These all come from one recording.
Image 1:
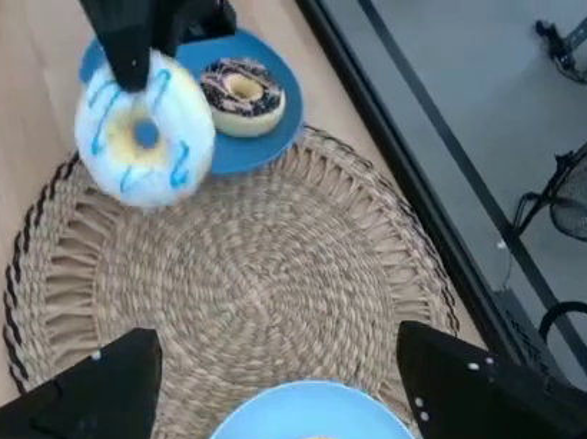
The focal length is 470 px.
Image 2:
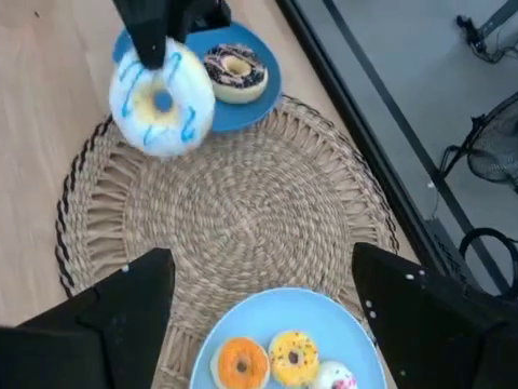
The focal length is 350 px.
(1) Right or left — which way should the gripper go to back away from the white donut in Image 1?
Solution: Right.
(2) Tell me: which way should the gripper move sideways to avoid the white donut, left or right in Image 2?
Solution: Right.
